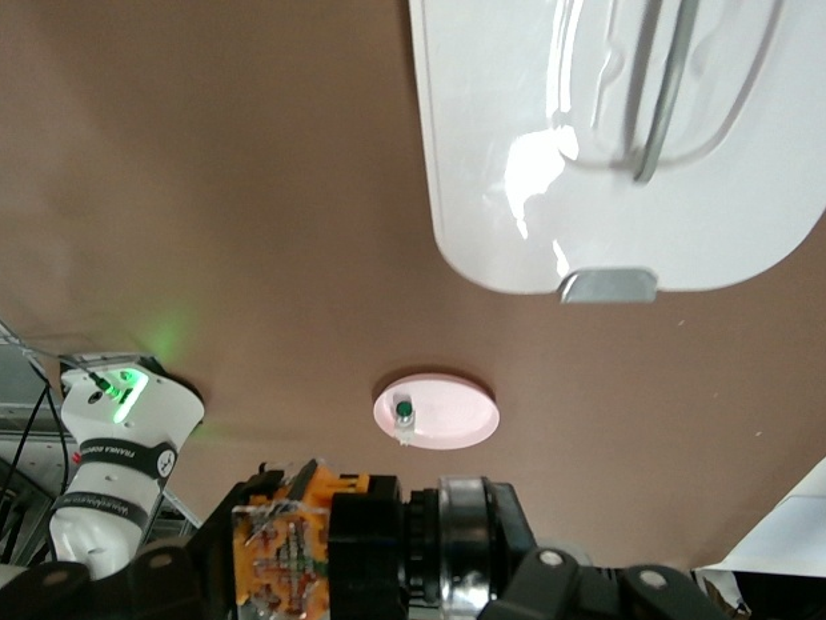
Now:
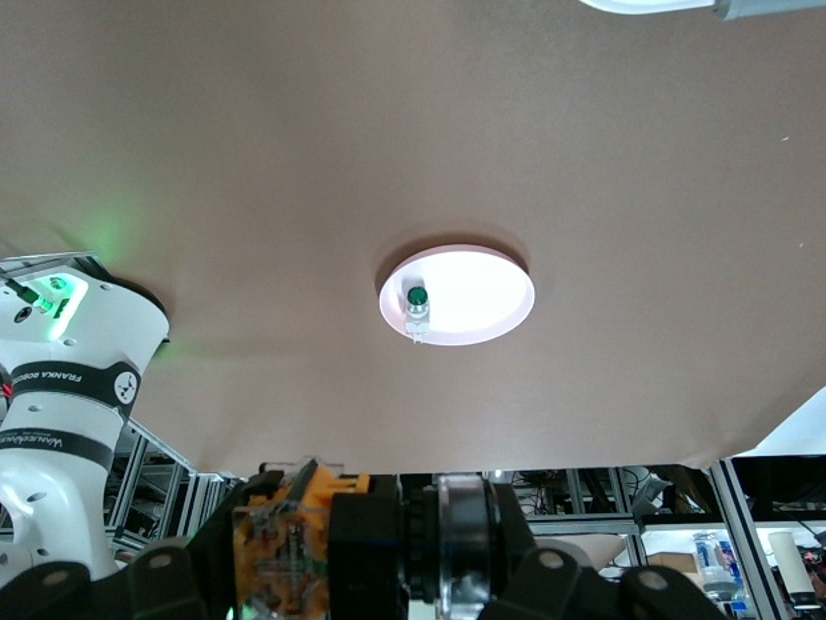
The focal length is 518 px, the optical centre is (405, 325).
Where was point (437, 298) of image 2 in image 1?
[421, 411]
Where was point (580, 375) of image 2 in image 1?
[547, 481]
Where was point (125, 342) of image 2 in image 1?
[170, 425]
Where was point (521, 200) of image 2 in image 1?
[485, 347]
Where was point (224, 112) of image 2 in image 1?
[267, 276]
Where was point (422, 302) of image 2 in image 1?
[408, 413]
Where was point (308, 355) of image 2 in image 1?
[314, 444]
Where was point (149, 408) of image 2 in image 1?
[180, 478]
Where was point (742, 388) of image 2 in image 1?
[695, 506]
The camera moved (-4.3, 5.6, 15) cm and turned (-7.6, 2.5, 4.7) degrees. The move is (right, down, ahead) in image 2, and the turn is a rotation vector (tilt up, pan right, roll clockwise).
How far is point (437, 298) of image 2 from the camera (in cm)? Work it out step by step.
Same point in image 1: (421, 411)
Lens distortion: small
Without the rotation = (421, 411) rotated by (7.6, -2.5, -4.7) degrees = (402, 341)
Shift in y = 341 - 298 = 43 px
Pixels from centre = 341 - 325 = 16 px
Depth = (focal length × move down - pixels from centre × move ahead) / shift = (518 × 5.6 - 16 × 15) / 43 = (2900.8 - 240) / 43 = 2660.8 / 43 = 61.9 cm
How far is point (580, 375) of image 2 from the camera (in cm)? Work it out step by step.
Same point in image 1: (547, 481)
Lens distortion: small
Without the rotation = (547, 481) rotated by (7.6, -2.5, -4.7) degrees = (528, 397)
Shift in x = 528 - 580 = -52 px
Pixels from centre = 528 - 405 = 123 px
Depth = (focal length × move right - pixels from centre × move ahead) / shift = (518 × (-4.3) - 123 × 15) / (-52) = (-2227.4 - 1845) / (-52) = -4072.4 / (-52) = 78.3 cm
